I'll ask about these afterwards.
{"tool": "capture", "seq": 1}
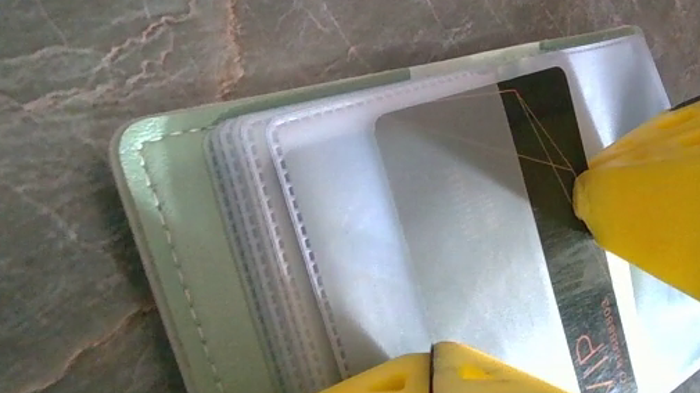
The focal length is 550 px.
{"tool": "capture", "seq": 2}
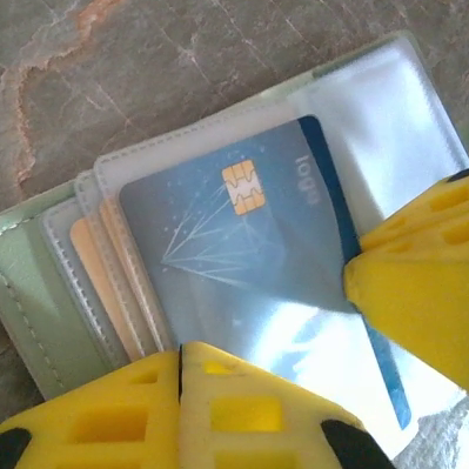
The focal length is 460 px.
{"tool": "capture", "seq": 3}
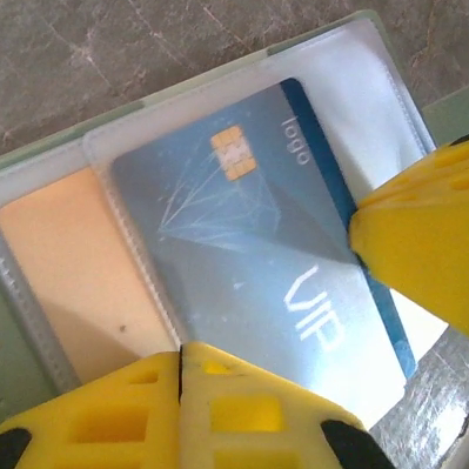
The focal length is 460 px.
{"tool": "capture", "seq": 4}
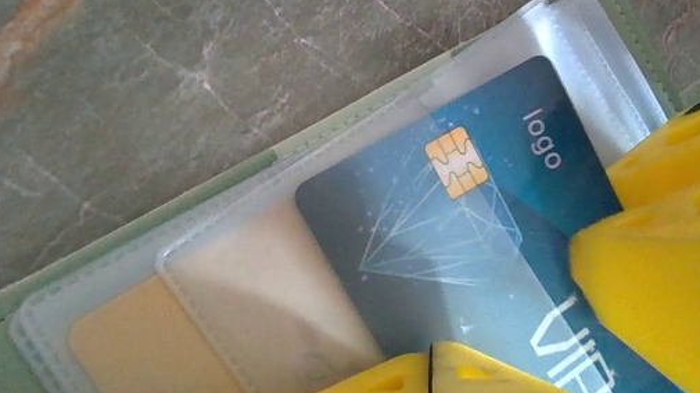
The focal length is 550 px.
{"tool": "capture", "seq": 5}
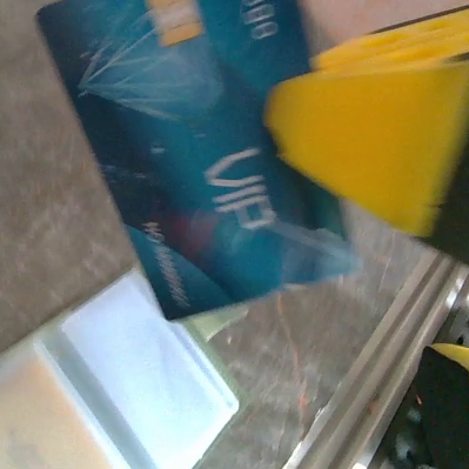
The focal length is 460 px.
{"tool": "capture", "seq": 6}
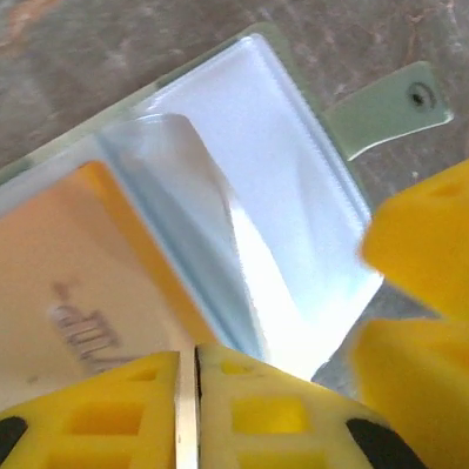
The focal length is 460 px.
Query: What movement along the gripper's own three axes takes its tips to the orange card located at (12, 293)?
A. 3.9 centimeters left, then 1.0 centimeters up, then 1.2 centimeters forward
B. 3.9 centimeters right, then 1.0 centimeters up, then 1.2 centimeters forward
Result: A
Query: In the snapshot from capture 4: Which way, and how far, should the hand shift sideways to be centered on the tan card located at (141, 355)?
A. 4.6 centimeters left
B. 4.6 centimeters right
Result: A
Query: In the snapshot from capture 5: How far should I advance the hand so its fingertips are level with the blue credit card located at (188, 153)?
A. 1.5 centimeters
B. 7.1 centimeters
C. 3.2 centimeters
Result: C
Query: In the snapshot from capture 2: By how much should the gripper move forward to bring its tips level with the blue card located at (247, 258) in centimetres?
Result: 1.8 centimeters
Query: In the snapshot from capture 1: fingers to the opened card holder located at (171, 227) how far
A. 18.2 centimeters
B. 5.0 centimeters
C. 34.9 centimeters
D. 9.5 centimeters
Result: B
